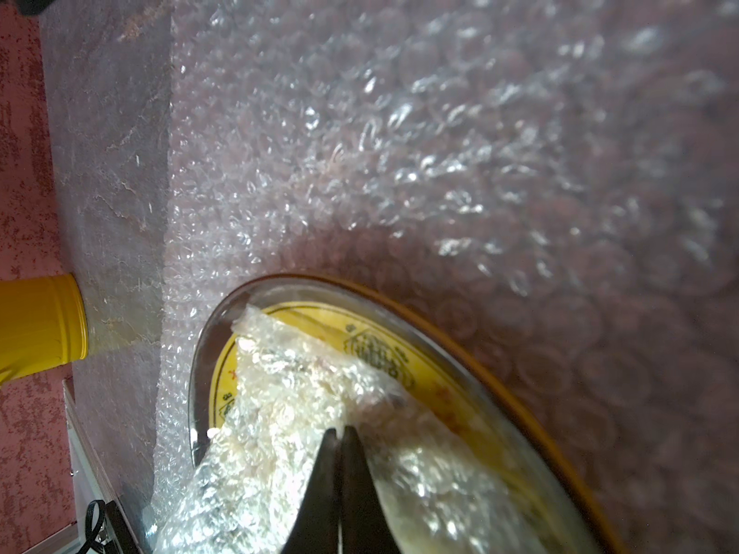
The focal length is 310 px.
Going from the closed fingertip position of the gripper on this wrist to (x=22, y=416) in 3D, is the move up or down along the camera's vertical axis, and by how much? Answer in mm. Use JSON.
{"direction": "down", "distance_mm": 141}

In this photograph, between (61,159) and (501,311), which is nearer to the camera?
(501,311)

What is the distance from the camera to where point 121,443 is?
280mm

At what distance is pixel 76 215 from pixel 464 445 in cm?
37.5

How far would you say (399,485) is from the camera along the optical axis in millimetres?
84

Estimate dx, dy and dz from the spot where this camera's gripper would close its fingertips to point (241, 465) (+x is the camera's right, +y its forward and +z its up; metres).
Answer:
(-0.039, 0.019, -0.018)

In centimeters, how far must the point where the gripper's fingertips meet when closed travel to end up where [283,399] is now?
2.3

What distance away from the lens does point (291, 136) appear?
0.339 feet

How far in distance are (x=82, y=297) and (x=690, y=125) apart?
435mm

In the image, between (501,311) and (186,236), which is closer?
(501,311)

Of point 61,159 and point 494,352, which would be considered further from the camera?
point 61,159

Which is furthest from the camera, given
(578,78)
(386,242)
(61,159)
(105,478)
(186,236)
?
(105,478)

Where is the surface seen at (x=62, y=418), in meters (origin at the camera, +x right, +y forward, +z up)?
(-0.488, 0.443, -0.209)

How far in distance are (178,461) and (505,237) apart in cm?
24.1

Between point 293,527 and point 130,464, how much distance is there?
12.50 inches

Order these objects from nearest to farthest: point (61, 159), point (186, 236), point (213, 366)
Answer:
point (213, 366) → point (186, 236) → point (61, 159)

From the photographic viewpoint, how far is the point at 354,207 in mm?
93

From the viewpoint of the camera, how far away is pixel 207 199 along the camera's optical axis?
0.138m

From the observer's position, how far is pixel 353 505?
0.067 metres

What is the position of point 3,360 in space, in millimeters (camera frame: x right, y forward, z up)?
(-337, 250, -72)

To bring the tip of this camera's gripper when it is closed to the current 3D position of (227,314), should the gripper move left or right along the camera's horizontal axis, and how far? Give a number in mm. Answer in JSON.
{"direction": "left", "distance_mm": 44}

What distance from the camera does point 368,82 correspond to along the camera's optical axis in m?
0.085

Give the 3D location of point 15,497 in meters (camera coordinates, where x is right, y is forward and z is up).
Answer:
(-0.548, 0.425, -0.319)

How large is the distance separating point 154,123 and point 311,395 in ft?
0.536

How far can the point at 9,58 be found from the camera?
29.2 cm

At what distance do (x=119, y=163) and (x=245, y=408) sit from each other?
18.9 centimetres

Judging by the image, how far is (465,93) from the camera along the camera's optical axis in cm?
7.3
